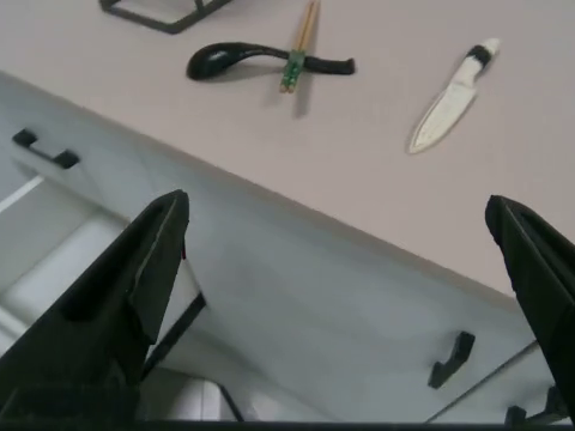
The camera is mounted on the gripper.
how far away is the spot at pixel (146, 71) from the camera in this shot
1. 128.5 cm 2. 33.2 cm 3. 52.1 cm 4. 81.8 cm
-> 2.
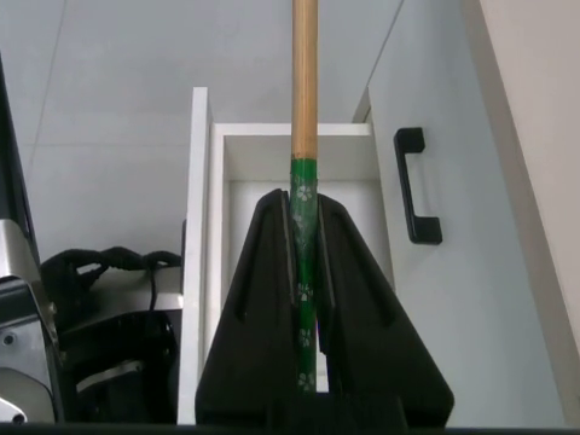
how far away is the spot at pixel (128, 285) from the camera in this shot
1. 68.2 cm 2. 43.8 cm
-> 1.
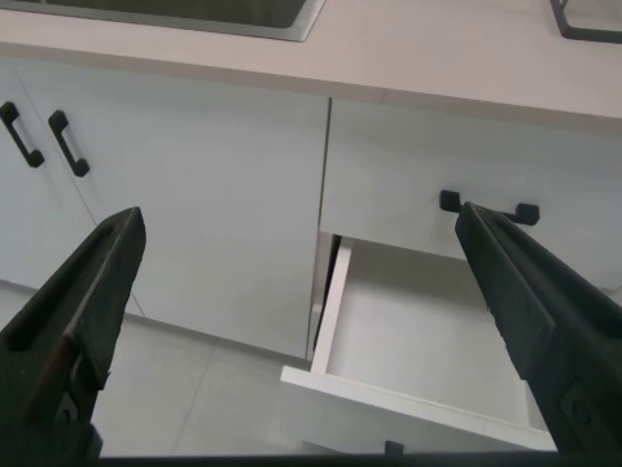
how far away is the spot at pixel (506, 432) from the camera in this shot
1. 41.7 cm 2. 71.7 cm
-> 1.
